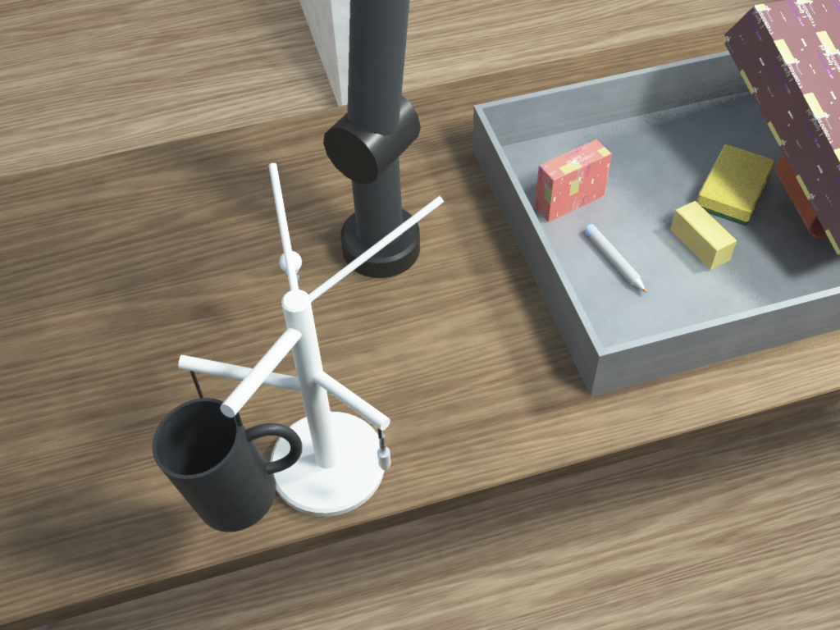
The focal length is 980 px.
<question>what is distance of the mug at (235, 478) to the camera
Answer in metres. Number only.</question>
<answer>0.8</answer>
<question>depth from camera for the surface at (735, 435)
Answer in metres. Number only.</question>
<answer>1.8</answer>
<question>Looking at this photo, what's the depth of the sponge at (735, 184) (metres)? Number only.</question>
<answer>1.2</answer>
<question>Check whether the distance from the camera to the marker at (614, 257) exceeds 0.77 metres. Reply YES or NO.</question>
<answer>YES</answer>
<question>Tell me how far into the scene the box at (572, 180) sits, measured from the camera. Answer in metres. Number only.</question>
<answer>1.2</answer>
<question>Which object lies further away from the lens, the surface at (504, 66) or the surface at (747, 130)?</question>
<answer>surface at (504, 66)</answer>
